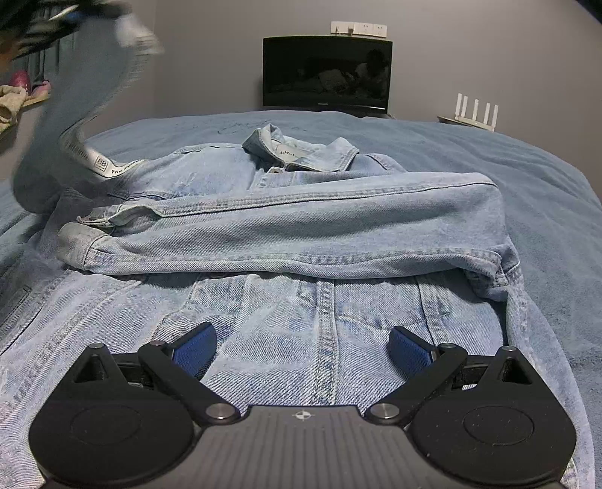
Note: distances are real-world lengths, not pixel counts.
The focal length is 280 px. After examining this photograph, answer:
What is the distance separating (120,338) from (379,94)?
5.442ft

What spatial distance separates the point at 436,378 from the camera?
7.0cm

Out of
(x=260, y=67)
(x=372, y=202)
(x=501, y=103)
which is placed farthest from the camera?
(x=260, y=67)

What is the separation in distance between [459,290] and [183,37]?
7.805ft

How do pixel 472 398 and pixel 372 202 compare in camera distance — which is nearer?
pixel 472 398

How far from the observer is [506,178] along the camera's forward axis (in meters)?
0.455

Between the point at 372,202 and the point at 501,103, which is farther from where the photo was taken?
the point at 501,103

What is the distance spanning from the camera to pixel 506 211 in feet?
1.064

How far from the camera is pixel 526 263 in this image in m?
0.230

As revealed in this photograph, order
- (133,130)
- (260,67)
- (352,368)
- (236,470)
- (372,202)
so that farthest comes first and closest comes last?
(260,67) → (133,130) → (372,202) → (352,368) → (236,470)

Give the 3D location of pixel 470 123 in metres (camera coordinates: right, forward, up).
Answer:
(0.994, 1.316, 0.830)

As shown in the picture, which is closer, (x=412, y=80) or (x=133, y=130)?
(x=133, y=130)

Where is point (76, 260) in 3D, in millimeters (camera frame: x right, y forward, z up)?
(-200, 193, 3)

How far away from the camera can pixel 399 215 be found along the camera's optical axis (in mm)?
256

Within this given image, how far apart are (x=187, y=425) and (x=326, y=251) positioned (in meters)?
0.196

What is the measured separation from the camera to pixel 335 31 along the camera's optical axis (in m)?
1.312

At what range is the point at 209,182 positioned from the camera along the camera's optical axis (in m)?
0.337

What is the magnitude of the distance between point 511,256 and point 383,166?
0.852ft

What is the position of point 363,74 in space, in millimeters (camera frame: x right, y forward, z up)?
(339, 1304, 1056)

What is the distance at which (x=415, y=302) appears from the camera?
0.640 ft

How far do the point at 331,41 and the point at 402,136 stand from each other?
1.129 metres

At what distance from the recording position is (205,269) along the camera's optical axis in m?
0.204

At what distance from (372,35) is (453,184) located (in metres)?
1.652
